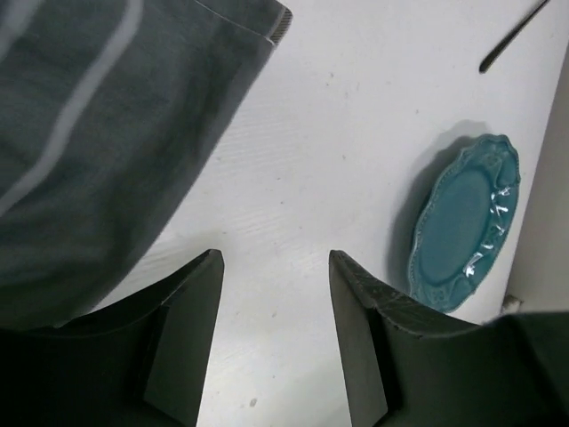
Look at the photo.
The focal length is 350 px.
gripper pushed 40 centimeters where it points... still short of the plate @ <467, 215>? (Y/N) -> N
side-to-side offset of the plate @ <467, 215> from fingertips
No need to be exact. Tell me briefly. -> 21 centimeters right or so.
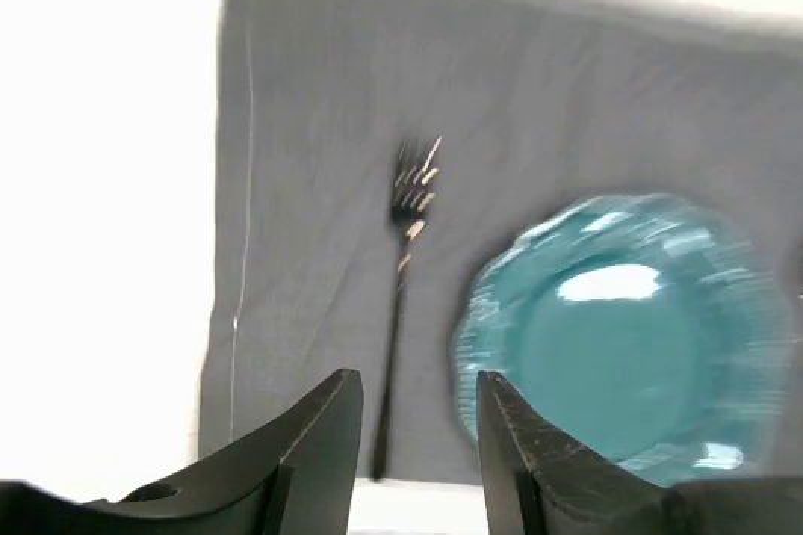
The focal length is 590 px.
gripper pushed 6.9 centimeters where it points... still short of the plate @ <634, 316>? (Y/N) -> Y
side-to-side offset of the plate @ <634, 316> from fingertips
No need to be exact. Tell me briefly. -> 13 centimeters right or so.
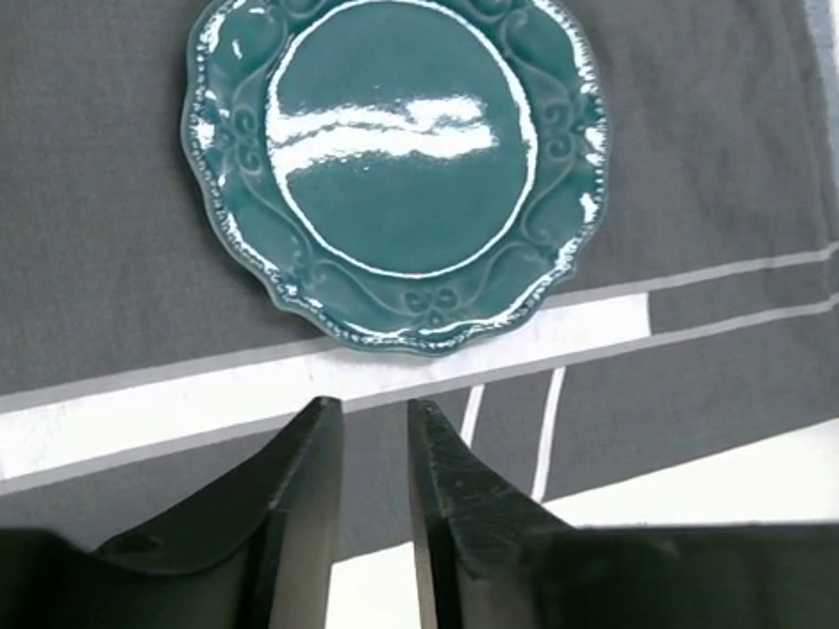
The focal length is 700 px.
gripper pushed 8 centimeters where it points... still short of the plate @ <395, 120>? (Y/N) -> Y
